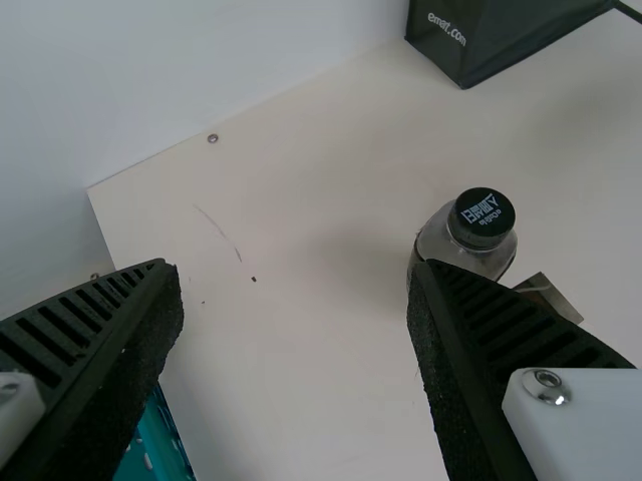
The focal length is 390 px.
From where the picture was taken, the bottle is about 24.7 centimeters away.
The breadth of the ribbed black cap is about 3.7 centimeters.
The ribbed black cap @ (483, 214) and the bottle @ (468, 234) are 1.6 centimeters apart.
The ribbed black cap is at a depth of 24.9 centimeters.
